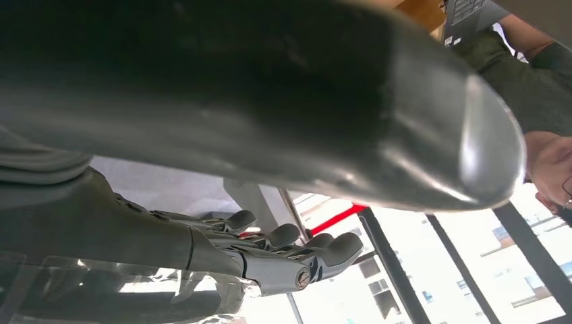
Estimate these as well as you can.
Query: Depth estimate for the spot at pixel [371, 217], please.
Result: Looks like 357 centimeters.
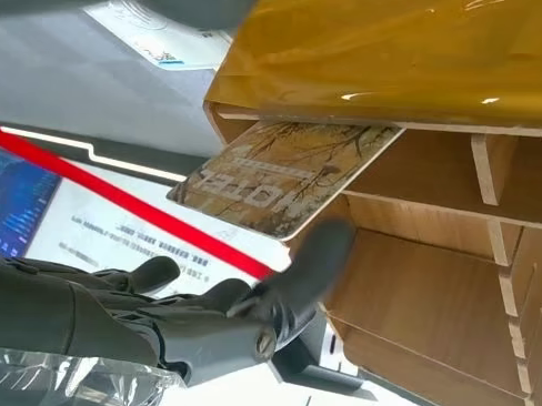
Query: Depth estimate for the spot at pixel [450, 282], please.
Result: Looks like 24 centimeters.
